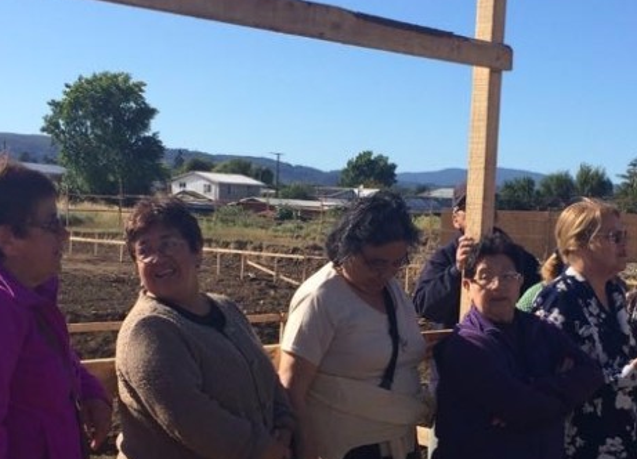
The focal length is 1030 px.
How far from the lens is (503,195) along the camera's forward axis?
50.9 meters

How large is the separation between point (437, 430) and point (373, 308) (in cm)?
45

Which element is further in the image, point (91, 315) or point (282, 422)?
point (91, 315)

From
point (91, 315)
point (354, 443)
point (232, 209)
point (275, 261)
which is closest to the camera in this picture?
point (354, 443)

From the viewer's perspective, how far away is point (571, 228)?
3.68 m

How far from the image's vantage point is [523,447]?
10.3ft

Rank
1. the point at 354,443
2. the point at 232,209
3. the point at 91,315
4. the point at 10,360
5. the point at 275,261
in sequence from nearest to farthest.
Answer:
the point at 10,360
the point at 354,443
the point at 91,315
the point at 275,261
the point at 232,209

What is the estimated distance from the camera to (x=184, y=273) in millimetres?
2824

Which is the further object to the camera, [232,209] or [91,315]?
[232,209]

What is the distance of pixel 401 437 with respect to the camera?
3292 millimetres

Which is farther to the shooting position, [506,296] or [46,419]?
[506,296]

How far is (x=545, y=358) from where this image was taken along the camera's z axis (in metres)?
3.30

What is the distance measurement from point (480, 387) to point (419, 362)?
315 mm

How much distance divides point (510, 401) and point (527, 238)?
2156 centimetres

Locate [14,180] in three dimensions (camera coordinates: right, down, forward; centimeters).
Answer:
(-68, -11, 234)

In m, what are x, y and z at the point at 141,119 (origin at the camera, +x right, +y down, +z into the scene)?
(-13.01, -8.00, 77.45)

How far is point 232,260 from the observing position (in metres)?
30.6

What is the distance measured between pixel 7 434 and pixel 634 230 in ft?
82.7

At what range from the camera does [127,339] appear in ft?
9.01

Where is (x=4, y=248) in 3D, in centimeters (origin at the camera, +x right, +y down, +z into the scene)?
(-70, 4, 232)

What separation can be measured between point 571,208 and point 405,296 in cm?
78

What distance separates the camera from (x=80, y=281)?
883 inches

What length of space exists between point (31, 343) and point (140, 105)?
77.2 m
